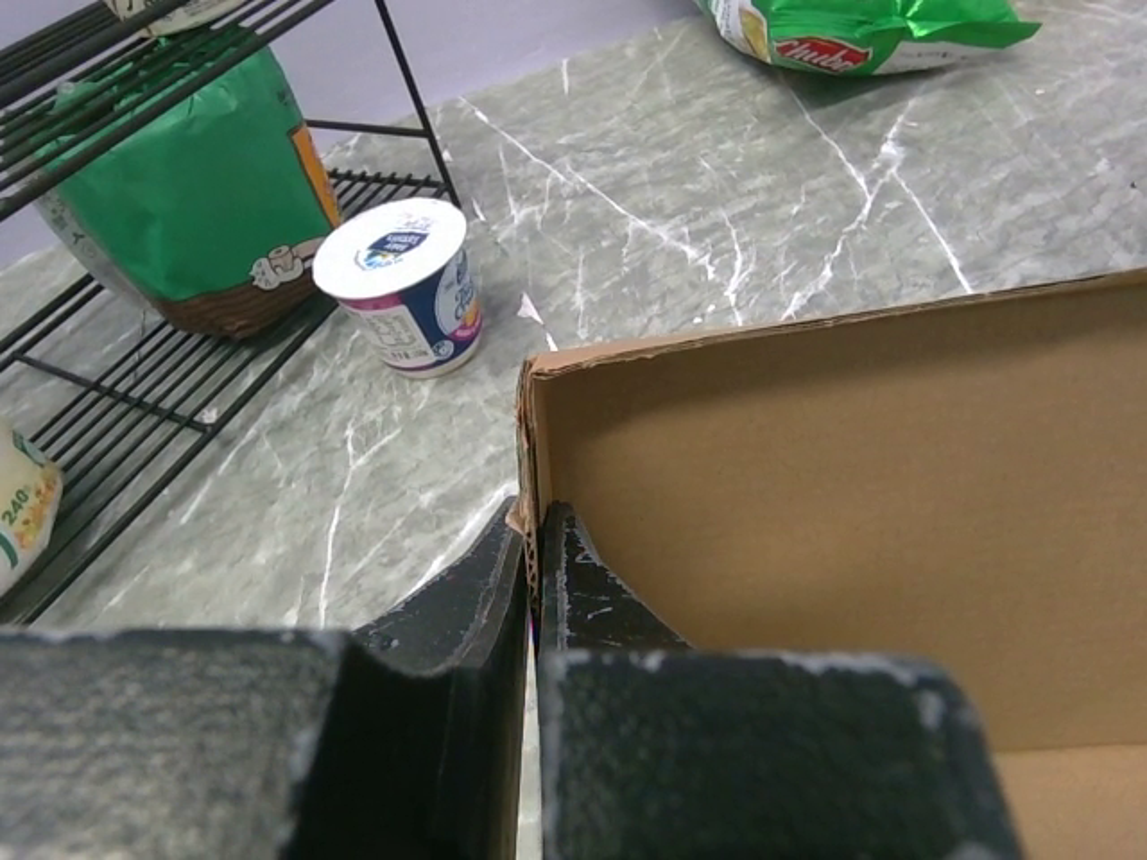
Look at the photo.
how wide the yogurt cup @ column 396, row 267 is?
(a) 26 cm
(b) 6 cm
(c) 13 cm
(b) 6 cm
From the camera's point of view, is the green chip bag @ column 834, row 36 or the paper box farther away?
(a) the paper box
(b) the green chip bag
(b) the green chip bag
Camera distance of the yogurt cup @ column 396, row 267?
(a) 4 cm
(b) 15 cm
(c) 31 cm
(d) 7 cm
(c) 31 cm
